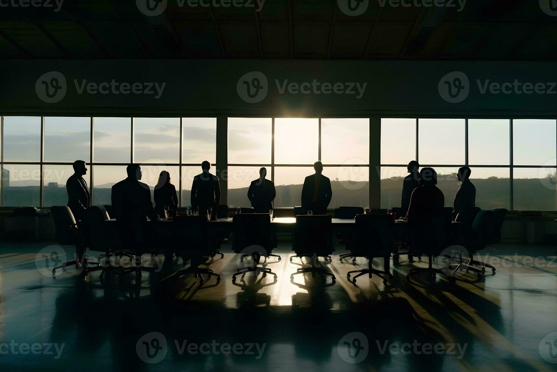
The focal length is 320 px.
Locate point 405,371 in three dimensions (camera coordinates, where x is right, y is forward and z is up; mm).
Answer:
(898, 2273, -1307)

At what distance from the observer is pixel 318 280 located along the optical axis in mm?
4859

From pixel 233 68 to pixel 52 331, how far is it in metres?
7.70

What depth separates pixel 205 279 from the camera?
4.86 m

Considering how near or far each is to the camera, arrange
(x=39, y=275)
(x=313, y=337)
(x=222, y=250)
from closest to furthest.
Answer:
(x=313, y=337) → (x=39, y=275) → (x=222, y=250)

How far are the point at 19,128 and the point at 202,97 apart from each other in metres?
5.46

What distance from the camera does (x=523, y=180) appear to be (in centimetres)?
904

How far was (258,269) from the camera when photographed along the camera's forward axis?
5.00 metres

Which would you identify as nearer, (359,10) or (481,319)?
(481,319)

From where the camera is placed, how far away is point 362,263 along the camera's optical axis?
6199mm

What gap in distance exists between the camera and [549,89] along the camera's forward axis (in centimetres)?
899

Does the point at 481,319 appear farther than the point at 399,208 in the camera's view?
No

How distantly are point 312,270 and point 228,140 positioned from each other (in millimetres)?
5413

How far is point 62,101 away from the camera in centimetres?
905

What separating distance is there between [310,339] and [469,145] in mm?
8533

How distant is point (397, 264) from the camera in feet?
20.1

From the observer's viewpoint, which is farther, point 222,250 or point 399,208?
point 222,250

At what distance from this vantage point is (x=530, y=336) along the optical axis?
2869mm

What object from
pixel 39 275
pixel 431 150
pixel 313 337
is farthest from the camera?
pixel 431 150

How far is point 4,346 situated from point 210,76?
7.76 meters

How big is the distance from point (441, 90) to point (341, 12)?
3.55m

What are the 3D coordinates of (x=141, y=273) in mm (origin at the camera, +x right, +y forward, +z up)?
(-2144, 5027, -1358)

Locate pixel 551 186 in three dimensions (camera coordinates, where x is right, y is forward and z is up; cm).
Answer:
(779, 920, -3)
